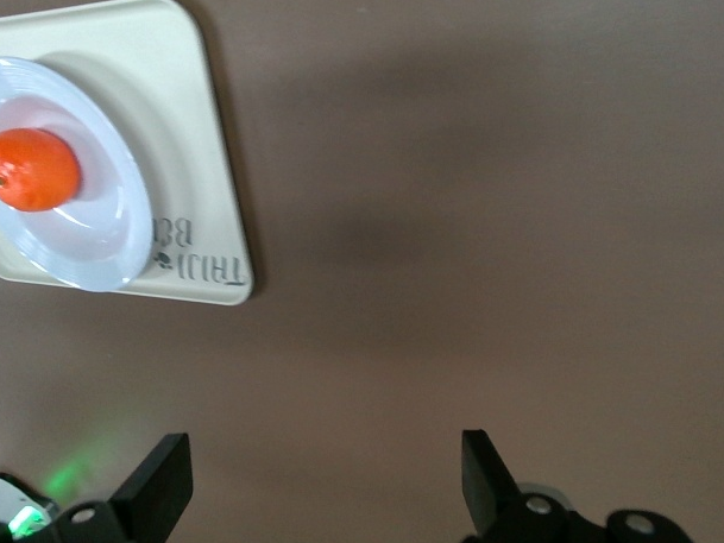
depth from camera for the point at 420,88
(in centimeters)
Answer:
31.3 cm
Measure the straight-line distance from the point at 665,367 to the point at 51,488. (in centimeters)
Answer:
101.2 cm
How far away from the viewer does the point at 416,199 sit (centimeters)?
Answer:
35.1 cm
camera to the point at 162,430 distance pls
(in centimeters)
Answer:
62.0 cm
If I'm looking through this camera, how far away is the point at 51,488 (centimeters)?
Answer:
85.1 cm
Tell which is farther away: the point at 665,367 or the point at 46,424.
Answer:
The point at 46,424
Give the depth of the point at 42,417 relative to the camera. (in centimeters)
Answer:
72.6 cm
